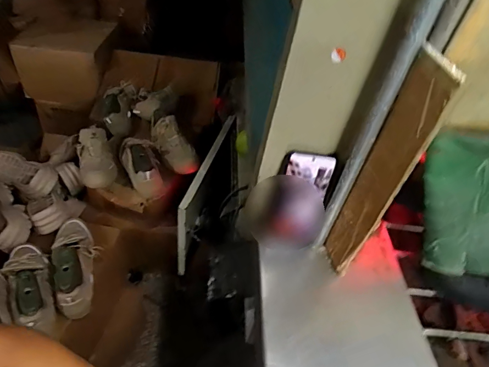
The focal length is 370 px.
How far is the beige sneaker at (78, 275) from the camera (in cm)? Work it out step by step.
Edge pixels: (80, 219), (66, 317)
Actual span across the line of sight ≈ 23.7 cm
Span in pixels = √((80 − 66)² + (317 − 219)²) = 99 px
Depth = focal length × actual span / span in pixels = 370 × 23.7 / 99 = 88.6 cm
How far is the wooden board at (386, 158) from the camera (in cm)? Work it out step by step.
Edge pixels: (447, 57), (339, 273)
Actual span across the line of sight ≈ 31.9 cm
Span in pixels = √((447 − 339)² + (273 − 57)²) = 241 px
Depth = focal length × actual span / span in pixels = 370 × 31.9 / 241 = 49.0 cm
